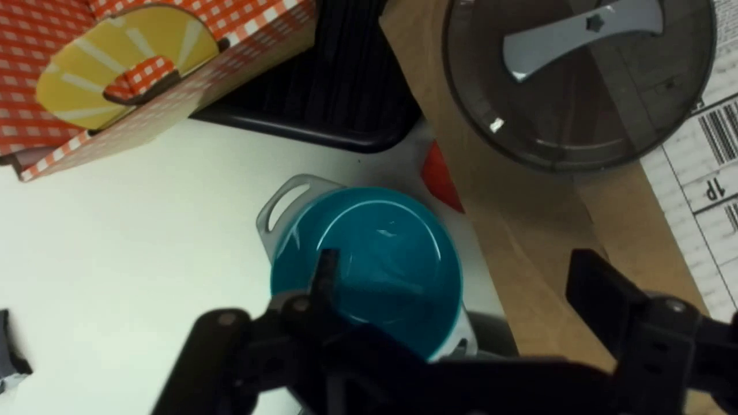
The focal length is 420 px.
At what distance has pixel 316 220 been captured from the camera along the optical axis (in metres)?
0.270

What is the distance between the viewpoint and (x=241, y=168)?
328mm

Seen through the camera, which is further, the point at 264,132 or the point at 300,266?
the point at 264,132

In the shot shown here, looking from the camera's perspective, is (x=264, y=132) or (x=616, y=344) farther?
(x=264, y=132)

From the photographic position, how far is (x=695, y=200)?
18.5cm

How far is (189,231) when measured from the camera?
33.8 cm

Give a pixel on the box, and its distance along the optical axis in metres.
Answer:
[519,253], 0.221 metres

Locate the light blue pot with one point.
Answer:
[374, 248]

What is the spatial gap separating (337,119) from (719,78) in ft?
0.707

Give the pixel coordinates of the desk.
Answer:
(143,242)

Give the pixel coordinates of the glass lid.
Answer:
(576, 104)

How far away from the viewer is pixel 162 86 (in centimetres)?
20.2

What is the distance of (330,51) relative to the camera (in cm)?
31.6

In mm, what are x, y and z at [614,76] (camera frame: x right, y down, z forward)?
(106, -58, 185)

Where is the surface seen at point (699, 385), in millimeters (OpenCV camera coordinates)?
(89, 48, 115)

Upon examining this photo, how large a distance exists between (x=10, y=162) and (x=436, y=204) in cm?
25.0

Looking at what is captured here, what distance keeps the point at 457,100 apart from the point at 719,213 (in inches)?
4.86

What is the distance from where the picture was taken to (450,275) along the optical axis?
26.1 centimetres

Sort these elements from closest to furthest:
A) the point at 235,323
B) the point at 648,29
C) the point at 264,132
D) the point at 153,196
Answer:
the point at 235,323 → the point at 648,29 → the point at 264,132 → the point at 153,196

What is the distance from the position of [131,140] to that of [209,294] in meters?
0.137

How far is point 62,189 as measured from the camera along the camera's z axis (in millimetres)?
352
